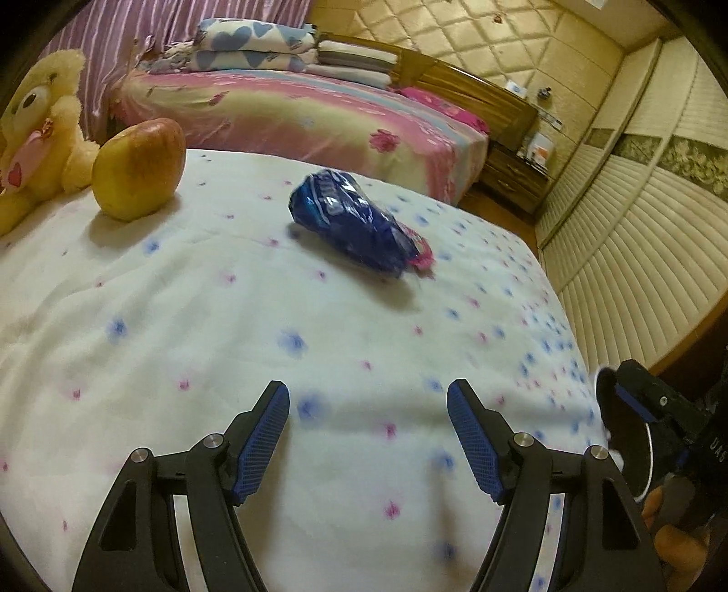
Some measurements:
[request] Tell me how far into the scene pixel <448, 165> sits, measured from the camera. [centimeters]
[reply] I'd say 63.4 cm.
[request] Tell me how far into the scene pixel <196, 290> sits, measured from the camera. [centimeters]
[reply] I'd say 15.1 cm.
[request] Tell me how far into the scene pixel <226, 494> sits, measured from the camera. [centimeters]
[reply] I'd say 5.5 cm.
[request] Tell me how far into the scene pixel <558, 477> sits, measured from the camera. [centimeters]
[reply] I'd say 5.8 cm.
[request] Tell me how far into the scene pixel <296, 352> sits, measured from the camera. [centimeters]
[reply] I'd say 14.9 cm.
[request] Tell me how far into the scene pixel <588, 281> sits, measured from the camera. [centimeters]
[reply] I'd say 96.8 cm.
[request] Camera distance of pixel <277, 297>? [centimeters]
[reply] Depth: 16.9 cm.
